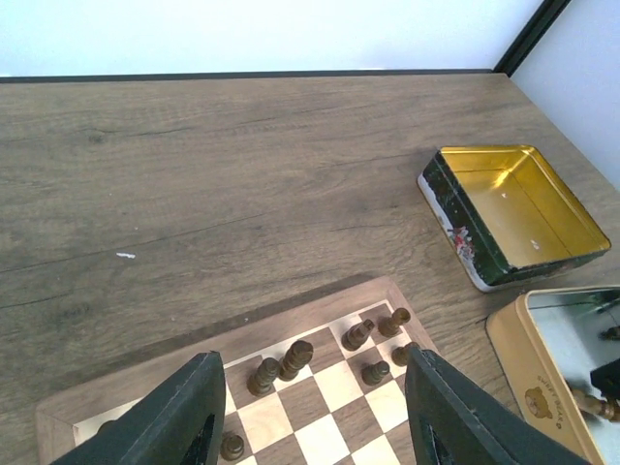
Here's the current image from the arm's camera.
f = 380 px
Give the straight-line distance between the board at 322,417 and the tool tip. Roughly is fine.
About 20 centimetres.
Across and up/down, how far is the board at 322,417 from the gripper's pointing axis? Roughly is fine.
Right: 1 centimetre and down: 16 centimetres.
